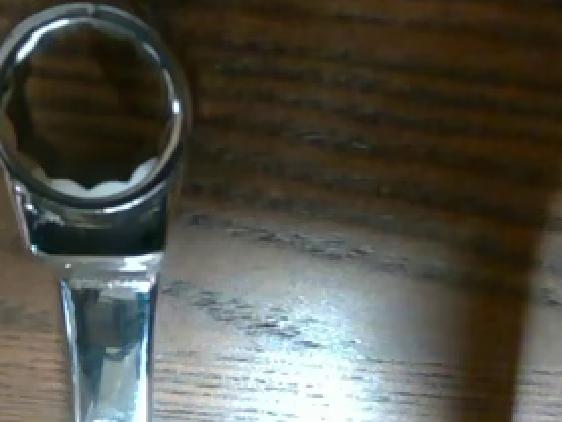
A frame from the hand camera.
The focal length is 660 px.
the spot at pixel column 15, row 325 depth value - 8.0cm
the spot at pixel column 116, row 252 depth value - 7.2cm
the spot at pixel column 542, row 301 depth estimate - 8.9cm
the spot at pixel column 228, row 319 camera distance - 8.4cm
the spot at pixel column 218, row 169 depth value - 7.4cm
sensor-to-spot at pixel column 339, row 35 distance - 7.0cm
the spot at pixel column 78, row 358 distance to camera - 8.1cm
